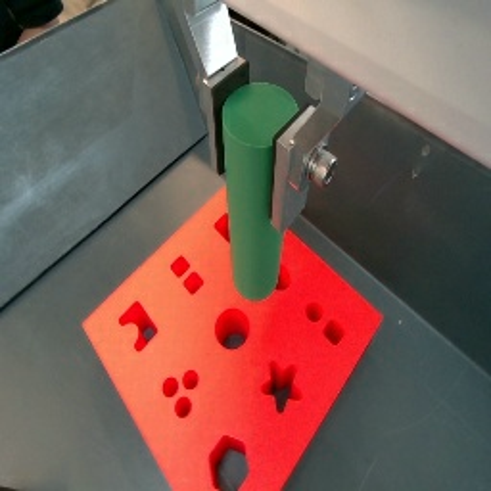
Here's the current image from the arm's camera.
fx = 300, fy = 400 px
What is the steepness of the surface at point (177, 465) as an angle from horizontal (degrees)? 2°.
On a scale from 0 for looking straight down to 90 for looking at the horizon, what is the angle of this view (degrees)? 36°.
